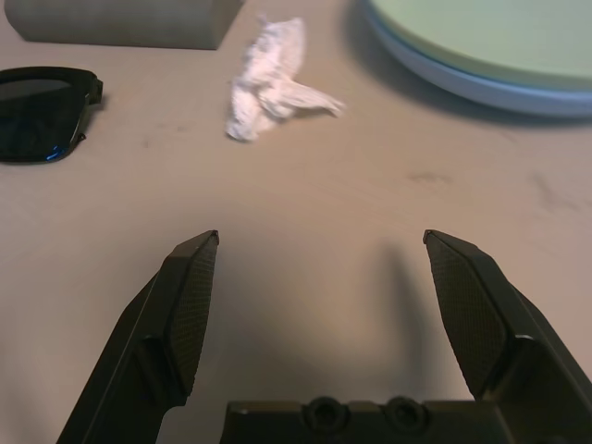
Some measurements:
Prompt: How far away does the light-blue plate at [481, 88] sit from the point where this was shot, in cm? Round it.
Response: The depth is 17cm.

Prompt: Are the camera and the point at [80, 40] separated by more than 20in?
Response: no

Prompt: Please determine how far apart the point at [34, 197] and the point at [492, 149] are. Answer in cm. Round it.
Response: Close to 23cm.

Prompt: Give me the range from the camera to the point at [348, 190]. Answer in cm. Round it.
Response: Somewhere near 17cm.

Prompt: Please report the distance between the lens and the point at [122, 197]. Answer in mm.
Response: Roughly 182mm.

